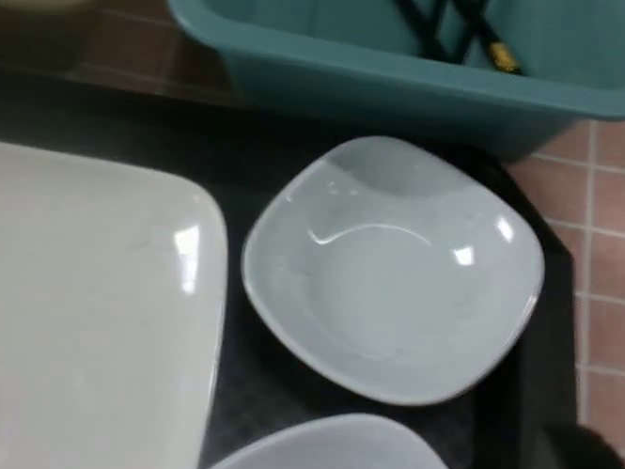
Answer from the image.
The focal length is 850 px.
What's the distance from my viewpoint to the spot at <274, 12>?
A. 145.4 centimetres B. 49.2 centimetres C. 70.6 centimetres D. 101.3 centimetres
B
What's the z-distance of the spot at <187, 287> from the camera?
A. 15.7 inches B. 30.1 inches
A
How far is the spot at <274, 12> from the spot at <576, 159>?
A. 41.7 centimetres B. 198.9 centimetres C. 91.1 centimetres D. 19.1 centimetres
D
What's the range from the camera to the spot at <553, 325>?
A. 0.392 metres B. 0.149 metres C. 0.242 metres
A
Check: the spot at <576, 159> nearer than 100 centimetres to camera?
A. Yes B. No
A
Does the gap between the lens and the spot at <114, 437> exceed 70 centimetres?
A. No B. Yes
A
